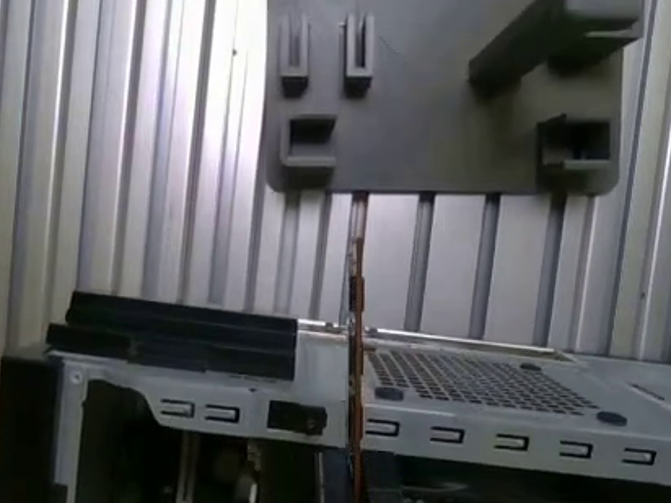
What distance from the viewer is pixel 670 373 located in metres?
0.39

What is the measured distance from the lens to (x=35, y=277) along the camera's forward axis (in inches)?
14.51

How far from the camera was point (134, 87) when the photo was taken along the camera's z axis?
37.1cm

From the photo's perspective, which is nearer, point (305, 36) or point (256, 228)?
point (305, 36)

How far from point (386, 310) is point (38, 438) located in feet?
0.72

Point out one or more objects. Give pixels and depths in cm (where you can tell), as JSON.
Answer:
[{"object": "case wall", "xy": [512, 384], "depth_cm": 27.5}, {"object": "tray", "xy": [432, 43], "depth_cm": 37.5}, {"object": "memory stick", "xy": [355, 305]}]

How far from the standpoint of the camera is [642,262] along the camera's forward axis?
394 millimetres

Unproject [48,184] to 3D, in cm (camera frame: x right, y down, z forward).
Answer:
(-16.7, -3.9, 36.7)

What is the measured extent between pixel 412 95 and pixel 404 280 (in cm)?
10.7

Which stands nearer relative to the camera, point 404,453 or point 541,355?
point 404,453

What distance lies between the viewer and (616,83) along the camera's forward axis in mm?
385

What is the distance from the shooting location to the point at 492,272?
0.39 m

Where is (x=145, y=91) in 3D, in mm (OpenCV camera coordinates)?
(-110, -92, 369)

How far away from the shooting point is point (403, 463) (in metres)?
0.23

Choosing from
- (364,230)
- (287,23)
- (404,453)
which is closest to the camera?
(404,453)

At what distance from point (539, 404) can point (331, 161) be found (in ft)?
0.53

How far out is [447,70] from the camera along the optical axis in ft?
1.23
